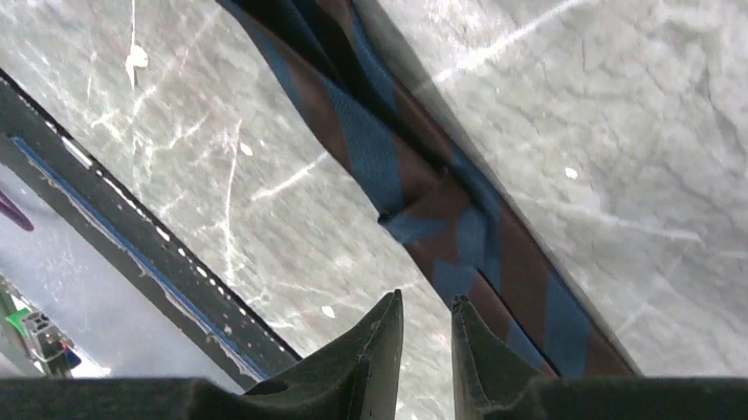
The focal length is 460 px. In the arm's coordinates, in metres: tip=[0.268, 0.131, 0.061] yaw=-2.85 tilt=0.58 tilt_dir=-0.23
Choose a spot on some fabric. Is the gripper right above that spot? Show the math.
Fabric: at (448, 217)
Where the gripper would land: (487, 235)
Offset right in the picture ≈ -0.015 m
Offset up in the picture ≈ 0.007 m
Picture right, in the arm's axes = (cos(yaw), sin(yaw)) = (cos(-2.85), sin(-2.85)) = (-0.958, -0.287)
Picture up, in the arm's axes = (-sin(yaw), cos(yaw)) = (0.287, -0.958)
Move = offset right × picture right + offset up × picture up = -0.015 × (-0.958, -0.287) + 0.007 × (0.287, -0.958) = (0.016, -0.002) m
Target = tip + move = (0.268, 0.131) + (0.016, -0.002) = (0.284, 0.129) m
Length of the move = √(0.016² + (-0.002)²) = 0.016 m
Lined up (within 0.02 m)? 0.016 < 0.02, so yes
